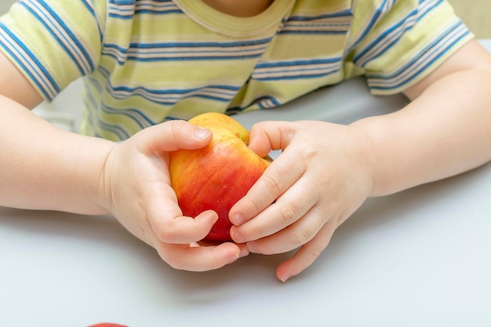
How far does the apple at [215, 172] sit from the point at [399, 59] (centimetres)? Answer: About 24.3 centimetres.
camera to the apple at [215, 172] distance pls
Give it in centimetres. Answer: About 44.4 centimetres.
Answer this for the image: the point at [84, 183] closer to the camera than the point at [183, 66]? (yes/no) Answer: Yes.
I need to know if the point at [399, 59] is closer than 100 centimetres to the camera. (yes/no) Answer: Yes.
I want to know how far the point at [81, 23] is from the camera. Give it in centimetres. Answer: About 55.9 centimetres.
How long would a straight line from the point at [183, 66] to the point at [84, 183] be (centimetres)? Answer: About 14.4 centimetres.
